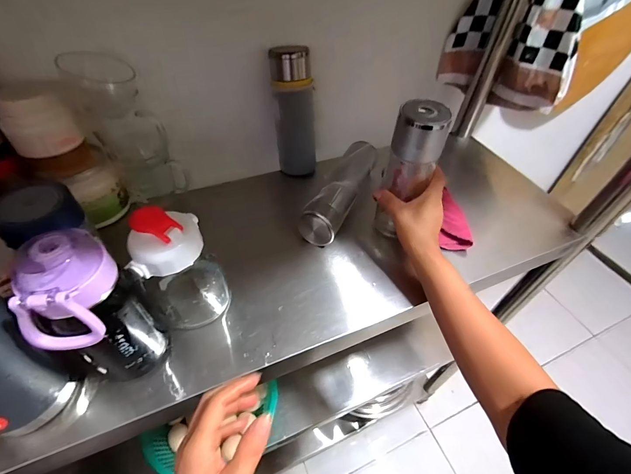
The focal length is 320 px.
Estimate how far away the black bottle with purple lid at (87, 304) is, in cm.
32.3
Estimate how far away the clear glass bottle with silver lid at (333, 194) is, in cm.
56.8
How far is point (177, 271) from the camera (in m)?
0.361
